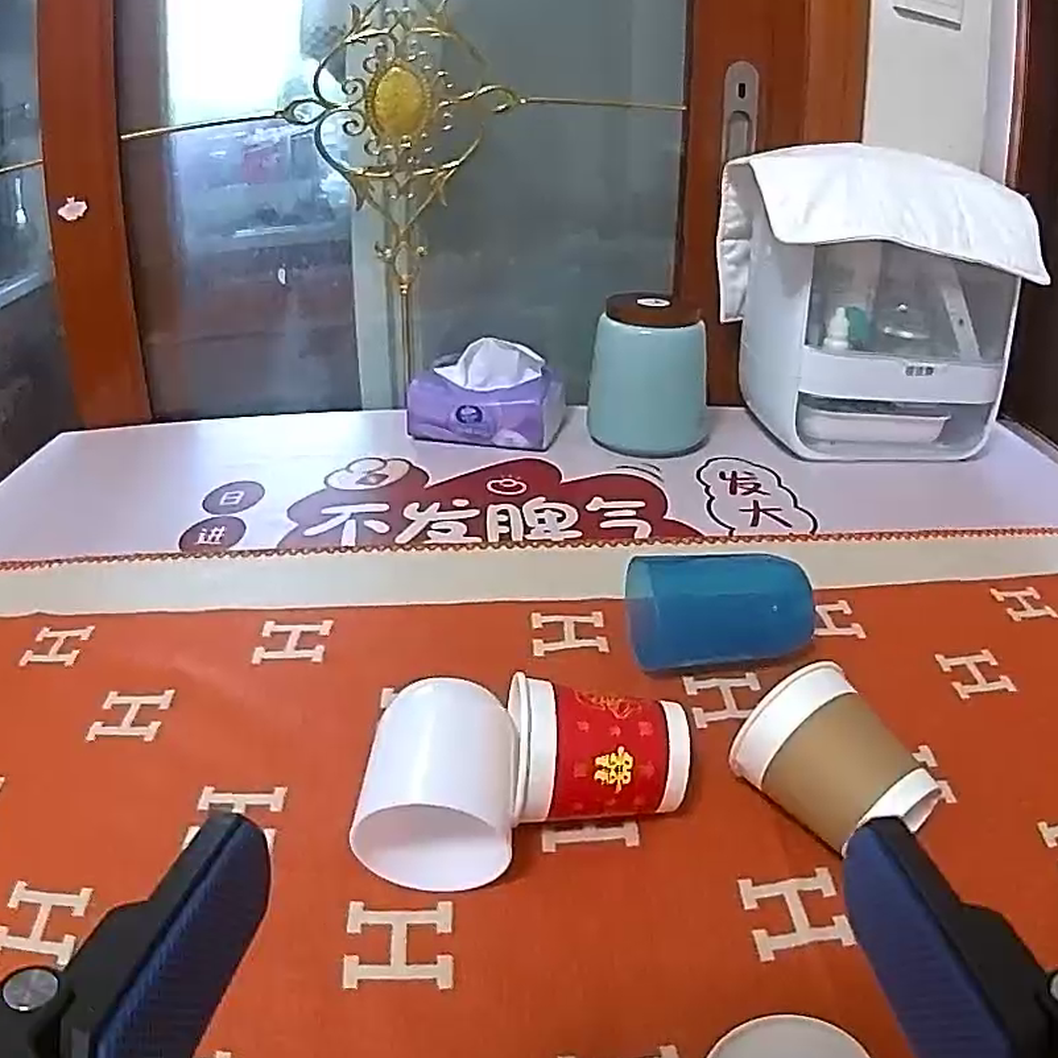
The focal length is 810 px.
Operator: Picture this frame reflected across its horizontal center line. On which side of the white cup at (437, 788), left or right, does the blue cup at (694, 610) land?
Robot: right
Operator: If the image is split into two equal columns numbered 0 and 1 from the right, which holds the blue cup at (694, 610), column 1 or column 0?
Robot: column 0
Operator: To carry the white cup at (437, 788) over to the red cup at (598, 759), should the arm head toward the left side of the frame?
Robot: no
